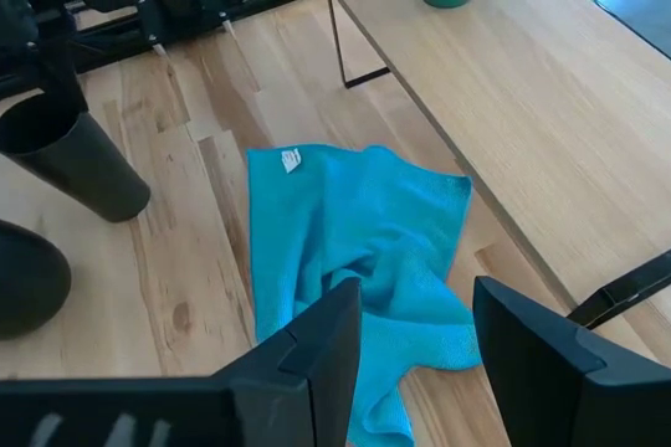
If the hand sits mid-frame, which side of it, left or right, has more room to spare because of the black cup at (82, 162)? Right.
Is the black cup neither right of the centre nor in the exact middle of the photo? Yes.
